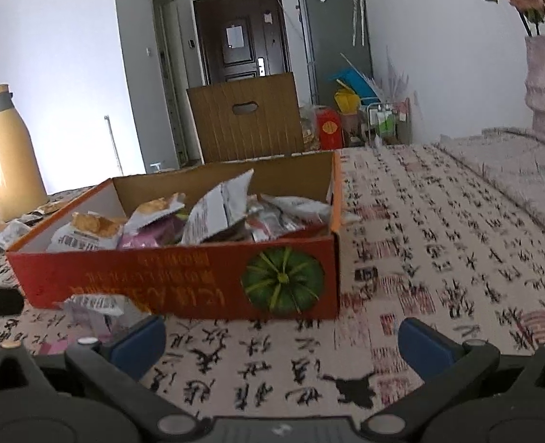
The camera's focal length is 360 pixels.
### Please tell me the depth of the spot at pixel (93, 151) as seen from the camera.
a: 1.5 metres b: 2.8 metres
b

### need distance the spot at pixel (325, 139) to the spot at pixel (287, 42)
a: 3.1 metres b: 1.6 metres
a

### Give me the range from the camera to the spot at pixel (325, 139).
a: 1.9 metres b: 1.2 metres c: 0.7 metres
a

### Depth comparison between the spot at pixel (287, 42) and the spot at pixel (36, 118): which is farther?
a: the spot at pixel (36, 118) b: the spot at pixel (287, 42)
b

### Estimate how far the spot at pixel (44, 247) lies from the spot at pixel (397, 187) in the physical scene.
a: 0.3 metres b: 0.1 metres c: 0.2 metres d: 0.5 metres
d

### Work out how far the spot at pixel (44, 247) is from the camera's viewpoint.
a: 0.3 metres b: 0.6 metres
a

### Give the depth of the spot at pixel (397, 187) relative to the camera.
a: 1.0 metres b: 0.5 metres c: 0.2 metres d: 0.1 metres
b

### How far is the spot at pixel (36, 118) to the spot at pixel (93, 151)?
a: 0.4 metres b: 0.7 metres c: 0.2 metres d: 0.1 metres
b

